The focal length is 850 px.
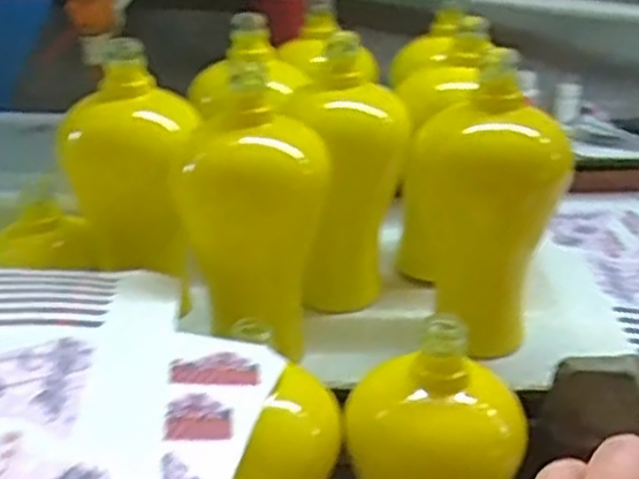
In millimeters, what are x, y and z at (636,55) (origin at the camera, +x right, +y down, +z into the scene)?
(467, -271, 1258)

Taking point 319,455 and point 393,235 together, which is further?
point 393,235

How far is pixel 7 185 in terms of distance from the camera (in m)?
1.088

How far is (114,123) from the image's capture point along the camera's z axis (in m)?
0.583

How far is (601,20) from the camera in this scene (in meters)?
1.238

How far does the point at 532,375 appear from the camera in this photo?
0.593 metres

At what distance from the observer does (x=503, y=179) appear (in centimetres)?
55.3

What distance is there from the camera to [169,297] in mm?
519

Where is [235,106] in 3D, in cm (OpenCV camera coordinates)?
(-5.2, -8.3, 52.8)

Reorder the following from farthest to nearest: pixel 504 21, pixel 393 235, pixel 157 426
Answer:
1. pixel 504 21
2. pixel 393 235
3. pixel 157 426

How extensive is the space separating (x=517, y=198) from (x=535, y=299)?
0.507 feet

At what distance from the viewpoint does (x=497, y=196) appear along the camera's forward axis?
55.9cm

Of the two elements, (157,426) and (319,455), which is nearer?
(157,426)

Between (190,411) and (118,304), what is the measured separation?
126 millimetres

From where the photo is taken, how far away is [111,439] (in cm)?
38.4

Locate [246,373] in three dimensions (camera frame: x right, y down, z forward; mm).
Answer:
(-37, 69, 435)

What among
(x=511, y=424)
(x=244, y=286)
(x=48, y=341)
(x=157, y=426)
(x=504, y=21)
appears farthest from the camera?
(x=504, y=21)

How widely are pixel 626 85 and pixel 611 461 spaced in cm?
112.9

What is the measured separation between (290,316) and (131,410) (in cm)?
21.6

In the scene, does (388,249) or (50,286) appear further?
(388,249)

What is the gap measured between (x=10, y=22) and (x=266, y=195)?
80.7cm

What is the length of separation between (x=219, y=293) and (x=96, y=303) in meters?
0.103

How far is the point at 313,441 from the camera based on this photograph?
1.627 ft
